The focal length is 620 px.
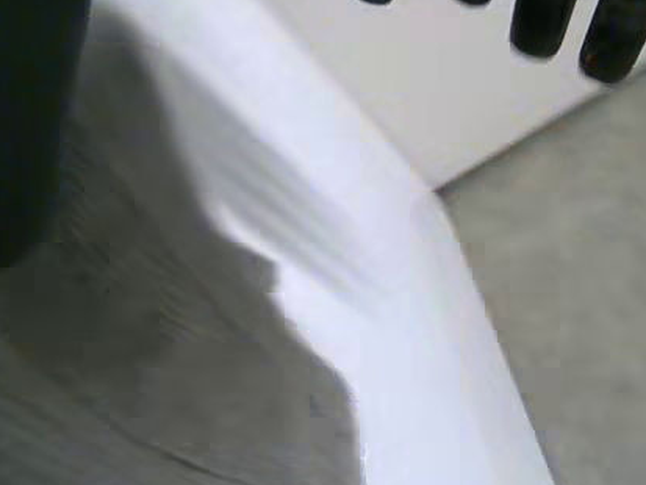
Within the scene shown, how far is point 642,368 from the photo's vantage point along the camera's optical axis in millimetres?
593

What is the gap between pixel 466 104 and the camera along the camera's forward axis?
0.756 m

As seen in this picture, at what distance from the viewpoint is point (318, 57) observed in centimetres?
66.4

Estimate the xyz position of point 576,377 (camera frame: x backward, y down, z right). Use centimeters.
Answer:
(-62.9, 14.0, 26.1)

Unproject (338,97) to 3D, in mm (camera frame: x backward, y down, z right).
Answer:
(-673, -160, 18)

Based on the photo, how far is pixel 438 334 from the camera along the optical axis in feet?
1.746

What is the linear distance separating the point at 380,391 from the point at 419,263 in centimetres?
23.8

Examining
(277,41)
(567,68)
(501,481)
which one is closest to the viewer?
(501,481)

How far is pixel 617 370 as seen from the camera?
60.8 centimetres

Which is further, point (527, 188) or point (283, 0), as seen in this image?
point (527, 188)

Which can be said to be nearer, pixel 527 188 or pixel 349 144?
pixel 349 144

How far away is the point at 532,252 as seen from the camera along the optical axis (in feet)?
2.408

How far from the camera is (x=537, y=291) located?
2.312 feet

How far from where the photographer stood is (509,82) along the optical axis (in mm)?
739

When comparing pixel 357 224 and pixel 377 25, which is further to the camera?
pixel 377 25

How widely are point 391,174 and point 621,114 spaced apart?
12.37 inches

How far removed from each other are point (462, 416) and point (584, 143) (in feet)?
1.476

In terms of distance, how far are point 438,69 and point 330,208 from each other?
329mm

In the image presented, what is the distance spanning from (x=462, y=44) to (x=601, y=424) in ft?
1.410

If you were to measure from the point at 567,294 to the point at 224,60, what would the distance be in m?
0.462

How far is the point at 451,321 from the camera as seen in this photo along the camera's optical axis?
587 millimetres

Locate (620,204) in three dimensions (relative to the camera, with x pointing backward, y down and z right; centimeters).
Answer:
(-69.2, -4.4, 34.3)

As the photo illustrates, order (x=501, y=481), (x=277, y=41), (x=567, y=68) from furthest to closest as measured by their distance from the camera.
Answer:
(x=567, y=68) → (x=277, y=41) → (x=501, y=481)
